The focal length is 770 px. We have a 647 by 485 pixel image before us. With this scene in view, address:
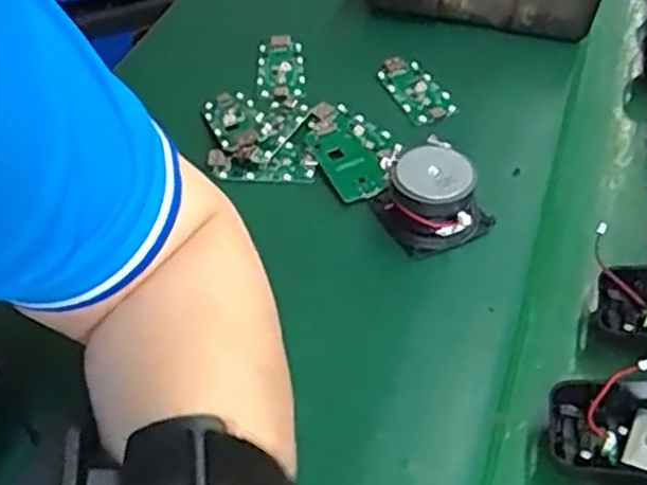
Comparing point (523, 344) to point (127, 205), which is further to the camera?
point (523, 344)

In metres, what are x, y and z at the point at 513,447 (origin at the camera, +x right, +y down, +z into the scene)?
(0.086, 0.093, 0.354)

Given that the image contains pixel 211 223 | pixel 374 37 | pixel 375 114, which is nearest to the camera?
pixel 211 223

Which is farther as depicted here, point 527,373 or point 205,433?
point 527,373

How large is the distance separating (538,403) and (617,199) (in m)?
0.148

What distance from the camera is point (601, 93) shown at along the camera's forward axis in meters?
0.525

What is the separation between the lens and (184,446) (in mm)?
237

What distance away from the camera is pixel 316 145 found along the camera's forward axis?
0.462m

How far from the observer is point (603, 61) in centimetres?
54.5

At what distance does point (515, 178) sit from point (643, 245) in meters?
0.079

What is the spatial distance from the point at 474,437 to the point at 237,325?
0.125 meters

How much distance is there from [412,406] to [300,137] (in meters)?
0.188

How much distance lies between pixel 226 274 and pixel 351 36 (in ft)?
0.991

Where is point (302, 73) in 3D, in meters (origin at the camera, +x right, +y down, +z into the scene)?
(-0.014, -0.114, 0.518)

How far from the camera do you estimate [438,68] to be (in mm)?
519

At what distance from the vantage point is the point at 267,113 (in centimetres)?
48.8

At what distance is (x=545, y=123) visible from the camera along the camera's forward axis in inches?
19.23

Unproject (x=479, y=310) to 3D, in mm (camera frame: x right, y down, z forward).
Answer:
(78, 34, 388)

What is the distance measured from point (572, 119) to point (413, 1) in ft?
0.465

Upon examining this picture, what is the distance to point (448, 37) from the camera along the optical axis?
21.47 inches

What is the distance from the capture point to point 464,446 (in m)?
0.341

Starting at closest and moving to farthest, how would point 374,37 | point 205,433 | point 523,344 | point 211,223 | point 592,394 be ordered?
point 205,433, point 211,223, point 592,394, point 523,344, point 374,37

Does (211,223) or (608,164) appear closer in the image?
(211,223)
